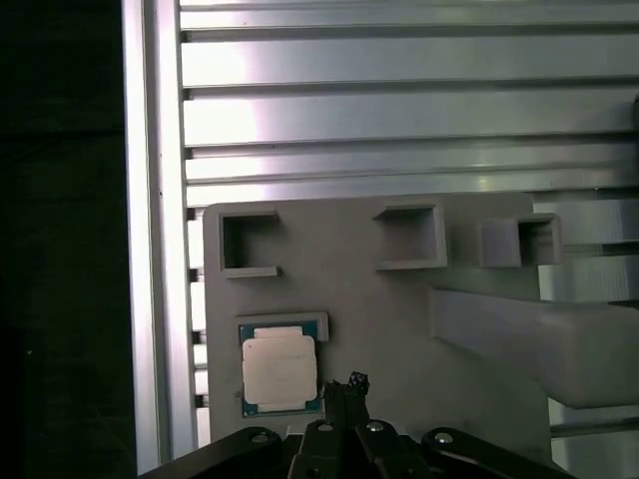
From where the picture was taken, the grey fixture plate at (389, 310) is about 25.4 centimeters away.
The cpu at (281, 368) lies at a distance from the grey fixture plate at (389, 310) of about 7.7 centimeters.
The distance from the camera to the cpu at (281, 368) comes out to 23.2 centimeters.
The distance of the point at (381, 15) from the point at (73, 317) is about 109.4 centimeters.
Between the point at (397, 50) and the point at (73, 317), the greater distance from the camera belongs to the point at (73, 317).
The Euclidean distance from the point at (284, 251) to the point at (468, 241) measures 12.1 centimeters.
